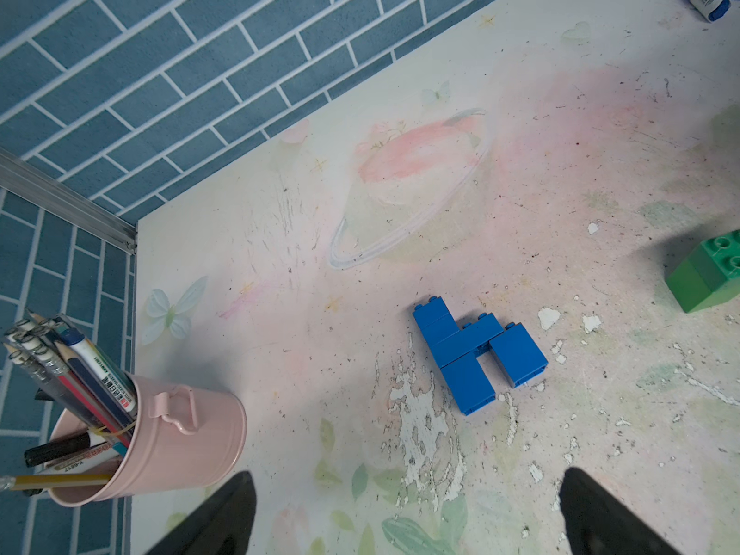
Prompt: Test item: indicate whether the pink bucket at (188, 442) is located left or right of the gripper.
Response: Left

Prompt: how far forward must the claw go to be level with the pink bucket at (188, 442)
A rough figure will do. Don't use digits.
Response: Thirteen centimetres

